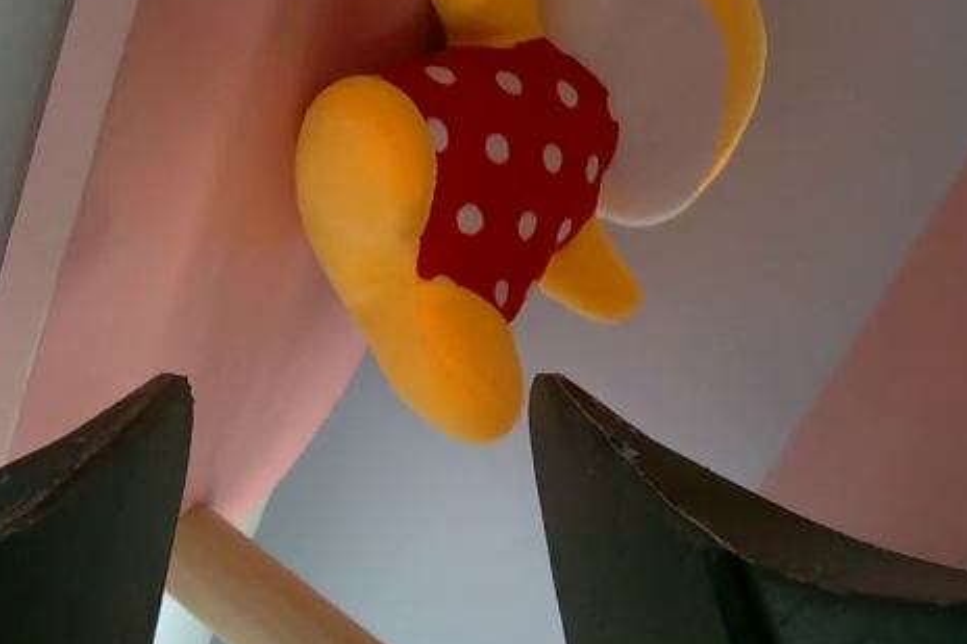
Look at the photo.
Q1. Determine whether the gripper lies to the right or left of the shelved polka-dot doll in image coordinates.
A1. Left.

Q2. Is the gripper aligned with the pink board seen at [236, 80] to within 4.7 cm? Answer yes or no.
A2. Yes.

